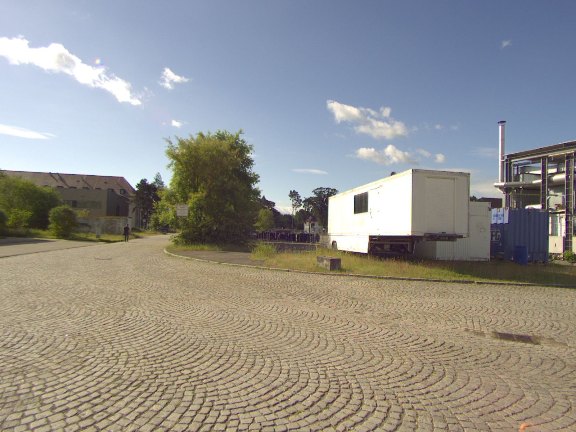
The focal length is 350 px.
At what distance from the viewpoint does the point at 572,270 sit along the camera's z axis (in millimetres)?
12865

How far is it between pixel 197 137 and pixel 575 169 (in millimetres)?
24775

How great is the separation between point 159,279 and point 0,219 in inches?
1407

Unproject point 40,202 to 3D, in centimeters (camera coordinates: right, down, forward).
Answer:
(-3262, -168, 4595)

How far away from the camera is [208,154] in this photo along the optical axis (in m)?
27.3

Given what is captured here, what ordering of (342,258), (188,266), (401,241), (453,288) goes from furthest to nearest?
(401,241) > (342,258) > (188,266) > (453,288)

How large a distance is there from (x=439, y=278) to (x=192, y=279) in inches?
316

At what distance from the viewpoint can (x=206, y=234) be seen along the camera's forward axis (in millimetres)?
25424

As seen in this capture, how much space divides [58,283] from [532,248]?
2086 cm

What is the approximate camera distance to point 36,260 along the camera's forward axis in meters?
13.1

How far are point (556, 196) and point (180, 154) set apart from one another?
25.2 m

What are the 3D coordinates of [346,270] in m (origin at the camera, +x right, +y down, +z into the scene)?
(2.10, 1.91, 12.95)

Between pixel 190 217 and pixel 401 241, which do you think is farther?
pixel 190 217

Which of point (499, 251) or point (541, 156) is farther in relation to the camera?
point (541, 156)

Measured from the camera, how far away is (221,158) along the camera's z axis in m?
26.8

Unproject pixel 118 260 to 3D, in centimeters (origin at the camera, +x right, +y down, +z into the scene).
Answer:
(-719, 180, 1486)

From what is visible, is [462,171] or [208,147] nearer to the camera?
[462,171]

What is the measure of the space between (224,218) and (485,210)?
16773 mm

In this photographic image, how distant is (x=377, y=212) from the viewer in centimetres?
1614

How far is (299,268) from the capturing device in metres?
13.6

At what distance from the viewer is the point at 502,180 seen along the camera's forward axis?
986 inches

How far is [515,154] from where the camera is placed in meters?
24.9

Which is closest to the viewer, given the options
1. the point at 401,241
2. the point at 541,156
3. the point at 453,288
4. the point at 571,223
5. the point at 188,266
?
the point at 453,288
